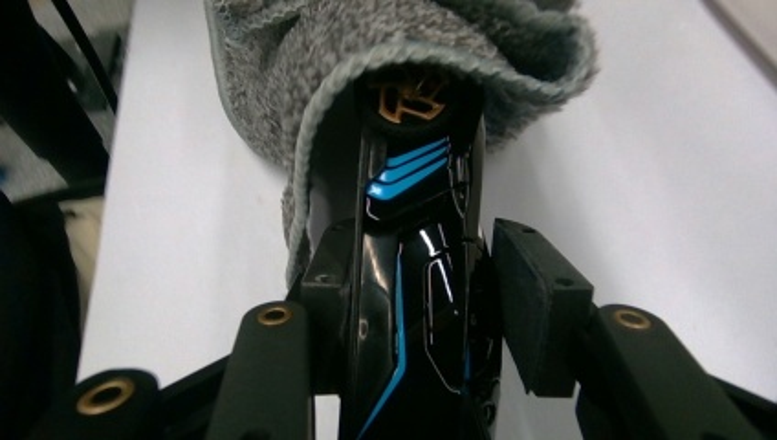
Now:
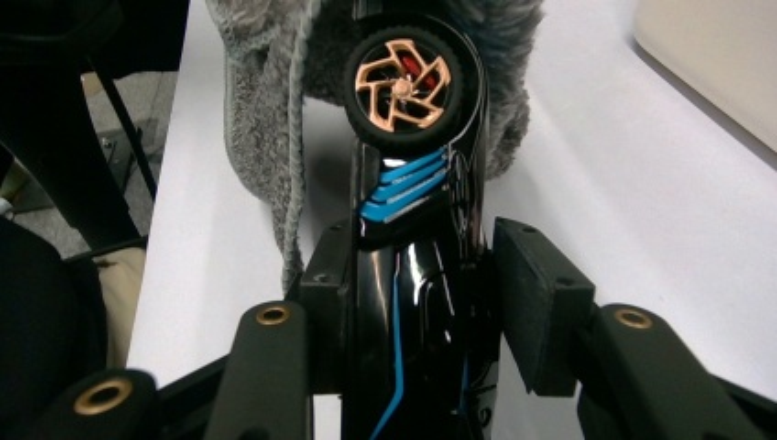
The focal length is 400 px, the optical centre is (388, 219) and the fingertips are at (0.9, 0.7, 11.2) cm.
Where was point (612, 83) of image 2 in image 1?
[669, 39]
